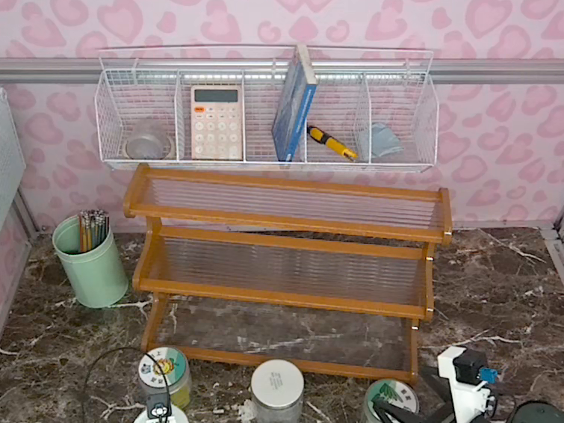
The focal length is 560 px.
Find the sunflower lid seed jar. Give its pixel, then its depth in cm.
(162, 370), 91.2 cm
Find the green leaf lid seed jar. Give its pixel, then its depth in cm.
(394, 391), 88.2 cm
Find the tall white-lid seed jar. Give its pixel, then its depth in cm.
(277, 386), 87.8 cm
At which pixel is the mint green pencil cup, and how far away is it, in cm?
(98, 279), 104.8 cm
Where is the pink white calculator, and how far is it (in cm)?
(217, 111), 95.6 cm
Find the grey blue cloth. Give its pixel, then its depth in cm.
(384, 140), 102.6 cm
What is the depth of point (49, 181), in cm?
117.8
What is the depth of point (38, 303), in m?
1.11
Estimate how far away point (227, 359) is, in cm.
100.3
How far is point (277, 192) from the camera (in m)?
0.89
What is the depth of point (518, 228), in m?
1.24
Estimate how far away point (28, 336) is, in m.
1.06
